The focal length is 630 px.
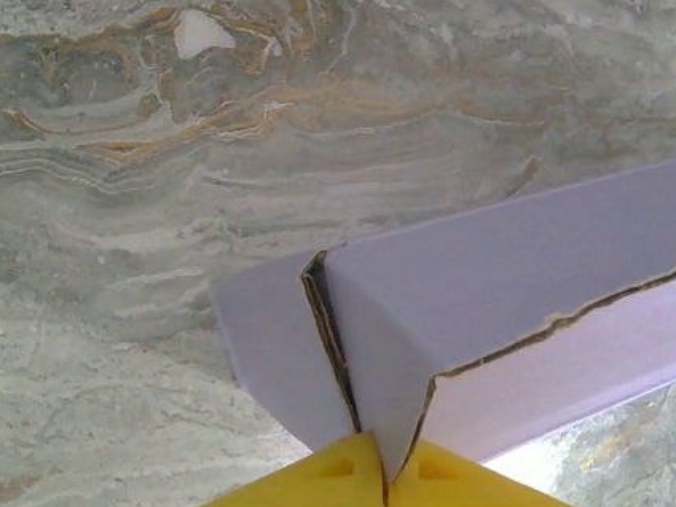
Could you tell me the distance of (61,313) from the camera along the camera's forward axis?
214mm

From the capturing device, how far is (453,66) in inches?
10.54

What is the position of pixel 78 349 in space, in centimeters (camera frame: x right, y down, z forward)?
(-8.7, 3.2, 21.5)

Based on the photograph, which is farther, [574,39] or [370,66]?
[574,39]

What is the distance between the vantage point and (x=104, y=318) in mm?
218

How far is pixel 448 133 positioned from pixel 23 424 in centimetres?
19.2

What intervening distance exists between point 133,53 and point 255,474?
0.519 feet

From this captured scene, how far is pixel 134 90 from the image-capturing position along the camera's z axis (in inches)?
8.84

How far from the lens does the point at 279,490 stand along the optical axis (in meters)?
0.07

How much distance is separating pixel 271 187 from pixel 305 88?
0.04m

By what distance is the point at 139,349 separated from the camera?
22.1 cm

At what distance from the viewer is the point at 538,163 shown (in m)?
0.28

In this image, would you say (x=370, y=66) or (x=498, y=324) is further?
(x=370, y=66)

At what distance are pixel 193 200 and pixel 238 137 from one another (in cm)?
2.9

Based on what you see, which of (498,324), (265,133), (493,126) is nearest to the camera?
(498,324)

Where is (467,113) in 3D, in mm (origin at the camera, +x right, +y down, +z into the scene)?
(57, -61, 269)

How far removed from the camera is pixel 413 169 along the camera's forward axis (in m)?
0.26

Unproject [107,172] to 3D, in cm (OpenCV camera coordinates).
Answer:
(-8.0, -2.8, 22.0)

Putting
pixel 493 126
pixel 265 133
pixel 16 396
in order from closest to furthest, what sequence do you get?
pixel 16 396 < pixel 265 133 < pixel 493 126

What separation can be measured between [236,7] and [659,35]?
0.22 meters

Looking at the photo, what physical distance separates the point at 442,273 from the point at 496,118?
0.665ft

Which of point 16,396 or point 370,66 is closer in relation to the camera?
point 16,396

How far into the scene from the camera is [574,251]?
0.317 ft
